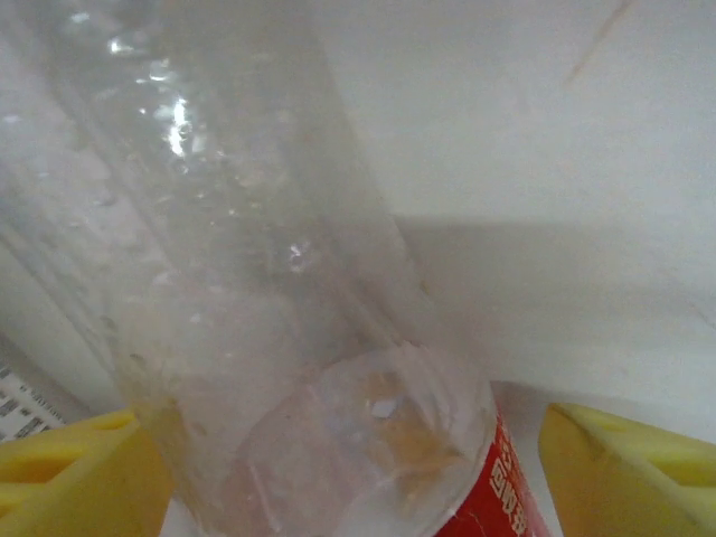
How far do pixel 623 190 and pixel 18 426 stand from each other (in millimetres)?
163

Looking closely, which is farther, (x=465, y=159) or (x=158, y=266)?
(x=158, y=266)

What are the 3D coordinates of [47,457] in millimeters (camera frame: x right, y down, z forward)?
(-50, 31, 71)

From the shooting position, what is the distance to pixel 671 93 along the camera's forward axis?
8.3 cm

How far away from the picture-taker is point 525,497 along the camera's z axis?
0.096 metres

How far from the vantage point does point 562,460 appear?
8.5 centimetres

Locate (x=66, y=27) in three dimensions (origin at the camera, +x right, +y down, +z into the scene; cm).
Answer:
(-6.3, -5.3, 9.5)

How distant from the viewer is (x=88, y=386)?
5.30 inches

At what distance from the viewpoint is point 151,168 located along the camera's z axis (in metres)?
0.105

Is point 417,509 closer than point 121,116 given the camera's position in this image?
Yes

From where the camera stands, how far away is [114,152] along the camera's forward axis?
0.104m

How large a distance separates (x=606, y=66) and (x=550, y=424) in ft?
0.234

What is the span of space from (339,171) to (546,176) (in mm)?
44

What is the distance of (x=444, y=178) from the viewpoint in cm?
9.4

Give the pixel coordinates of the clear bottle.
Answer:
(256, 279)

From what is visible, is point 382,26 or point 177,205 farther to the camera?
point 177,205

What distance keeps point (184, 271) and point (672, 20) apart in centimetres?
11.6

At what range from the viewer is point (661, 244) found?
0.305ft
